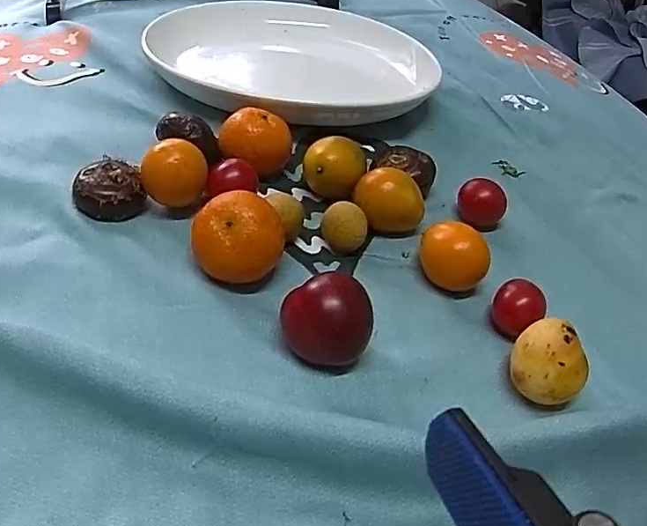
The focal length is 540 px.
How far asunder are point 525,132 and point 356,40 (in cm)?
19.5

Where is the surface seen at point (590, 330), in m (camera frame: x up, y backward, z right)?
(-0.037, -0.275, 0.151)

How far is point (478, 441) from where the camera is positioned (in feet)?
0.322

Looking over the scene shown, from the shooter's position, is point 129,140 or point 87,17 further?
point 87,17

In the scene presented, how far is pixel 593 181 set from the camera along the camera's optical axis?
0.401m

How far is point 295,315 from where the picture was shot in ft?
0.720

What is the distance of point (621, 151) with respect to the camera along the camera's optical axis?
456mm

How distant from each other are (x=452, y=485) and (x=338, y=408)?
0.117m

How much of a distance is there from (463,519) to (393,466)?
91 millimetres

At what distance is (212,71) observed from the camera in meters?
0.429

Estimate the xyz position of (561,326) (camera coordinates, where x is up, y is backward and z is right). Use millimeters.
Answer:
(-28, -228, 109)

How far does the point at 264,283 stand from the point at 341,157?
92 millimetres

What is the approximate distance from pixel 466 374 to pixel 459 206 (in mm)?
126

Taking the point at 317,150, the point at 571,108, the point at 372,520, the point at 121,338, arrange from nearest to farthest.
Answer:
1. the point at 372,520
2. the point at 121,338
3. the point at 317,150
4. the point at 571,108

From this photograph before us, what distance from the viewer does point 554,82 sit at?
545 mm

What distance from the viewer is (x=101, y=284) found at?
0.244 metres

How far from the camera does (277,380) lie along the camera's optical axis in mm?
222

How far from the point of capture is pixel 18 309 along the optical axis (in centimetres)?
22.0

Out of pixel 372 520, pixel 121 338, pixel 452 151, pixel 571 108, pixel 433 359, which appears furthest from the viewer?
pixel 571 108

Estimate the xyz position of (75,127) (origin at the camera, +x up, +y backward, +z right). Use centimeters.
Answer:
(9.6, -34.2, -17.1)

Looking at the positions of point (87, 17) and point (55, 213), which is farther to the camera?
point (87, 17)

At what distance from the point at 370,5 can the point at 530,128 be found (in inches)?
13.06

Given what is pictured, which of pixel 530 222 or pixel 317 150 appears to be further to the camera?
pixel 530 222
